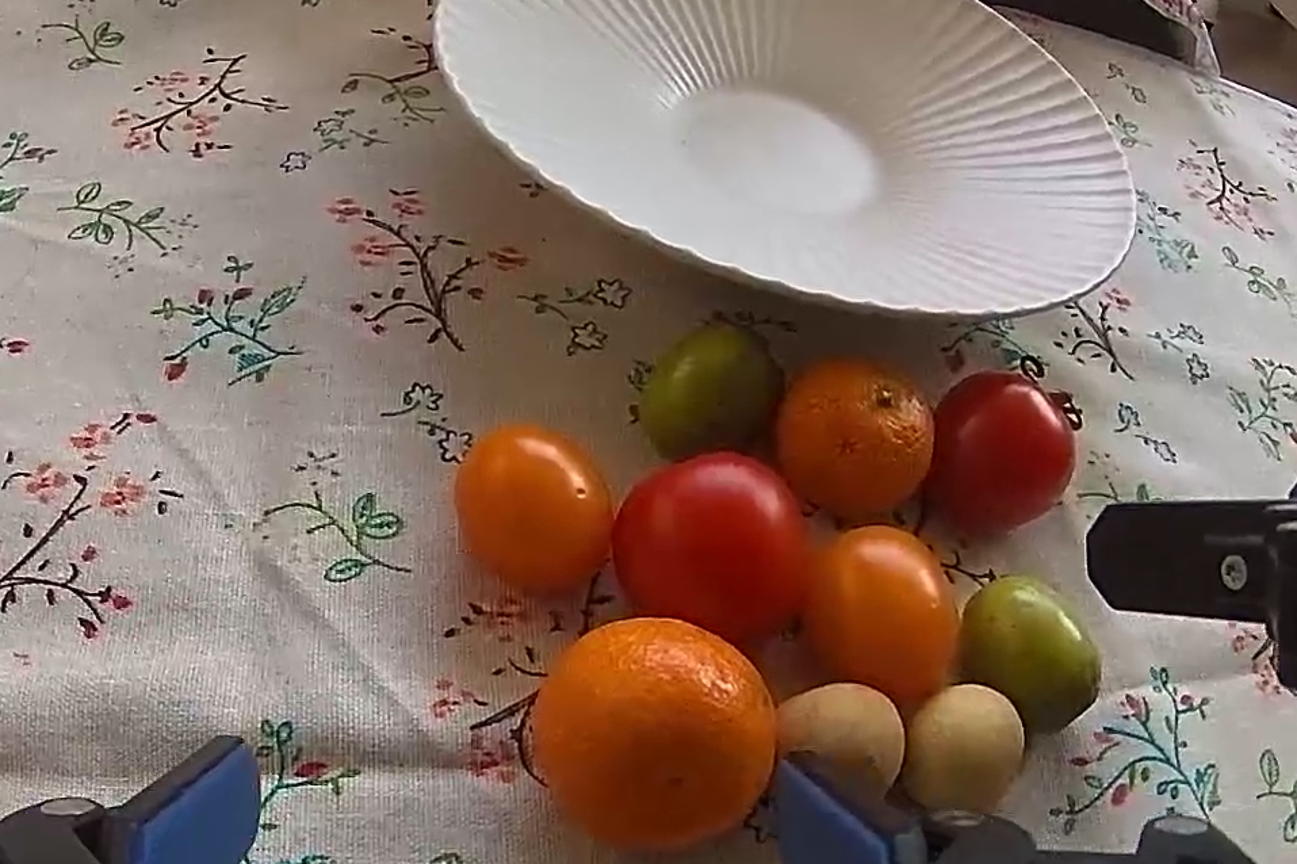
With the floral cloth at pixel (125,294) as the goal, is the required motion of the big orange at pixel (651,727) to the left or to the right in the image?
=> left
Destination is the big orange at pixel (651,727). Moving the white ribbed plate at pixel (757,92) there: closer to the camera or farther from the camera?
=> closer
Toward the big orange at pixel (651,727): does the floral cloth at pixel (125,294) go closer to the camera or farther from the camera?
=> closer
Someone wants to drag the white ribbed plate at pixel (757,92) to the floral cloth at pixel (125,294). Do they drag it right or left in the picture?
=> left
